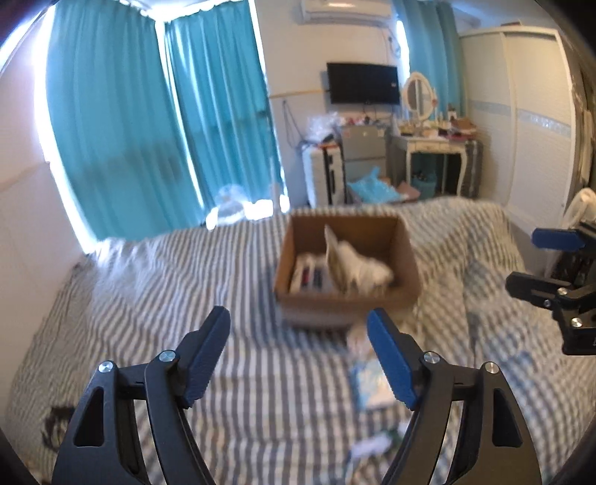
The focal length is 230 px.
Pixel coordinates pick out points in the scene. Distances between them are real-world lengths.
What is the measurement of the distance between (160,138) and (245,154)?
86.2cm

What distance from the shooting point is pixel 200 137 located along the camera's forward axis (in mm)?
1932

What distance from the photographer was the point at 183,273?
52.3 cm

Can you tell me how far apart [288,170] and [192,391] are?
2.277m

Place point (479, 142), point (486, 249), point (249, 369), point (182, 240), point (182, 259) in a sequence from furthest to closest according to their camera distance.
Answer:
point (479, 142)
point (182, 240)
point (182, 259)
point (486, 249)
point (249, 369)

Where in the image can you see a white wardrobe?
(529, 123)

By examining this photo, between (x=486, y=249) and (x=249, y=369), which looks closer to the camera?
(x=249, y=369)

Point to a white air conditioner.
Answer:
(344, 12)

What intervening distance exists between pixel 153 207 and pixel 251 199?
1132mm

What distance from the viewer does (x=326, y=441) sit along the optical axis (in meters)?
0.217

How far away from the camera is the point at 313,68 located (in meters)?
1.613

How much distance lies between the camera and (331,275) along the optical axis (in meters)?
0.323

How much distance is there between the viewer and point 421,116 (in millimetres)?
1778

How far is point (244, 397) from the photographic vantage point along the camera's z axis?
0.910ft

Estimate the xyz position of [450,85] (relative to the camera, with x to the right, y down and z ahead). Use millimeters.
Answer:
(1663, -1784, 1557)

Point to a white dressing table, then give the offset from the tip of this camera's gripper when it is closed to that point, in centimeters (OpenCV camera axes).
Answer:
[434, 146], offset (125.4, -98.2, 152.4)

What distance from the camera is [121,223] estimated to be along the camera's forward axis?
1055 millimetres

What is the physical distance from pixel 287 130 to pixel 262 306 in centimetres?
197.9

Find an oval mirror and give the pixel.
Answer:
[419,91]

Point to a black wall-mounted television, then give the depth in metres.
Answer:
(363, 83), 1.647 metres

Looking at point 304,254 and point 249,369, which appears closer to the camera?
point 249,369

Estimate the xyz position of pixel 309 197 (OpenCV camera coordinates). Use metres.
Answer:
(0.133, -0.533, 2.240)
